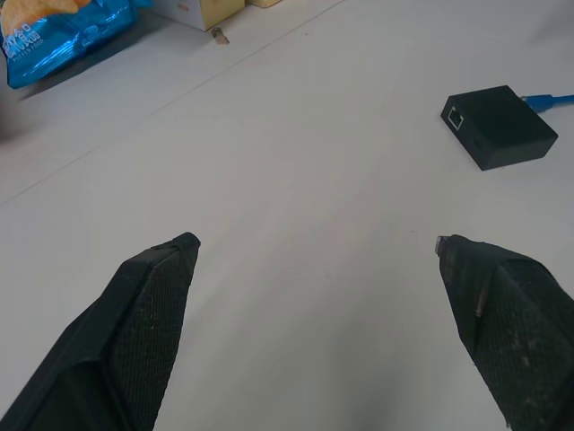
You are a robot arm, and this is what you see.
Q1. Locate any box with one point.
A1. (x=500, y=125)

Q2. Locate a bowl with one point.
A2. I can't see the bowl here.

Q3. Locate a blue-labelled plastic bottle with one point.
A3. No blue-labelled plastic bottle in view, so I can't say.

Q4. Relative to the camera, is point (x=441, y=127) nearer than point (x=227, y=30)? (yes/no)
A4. yes

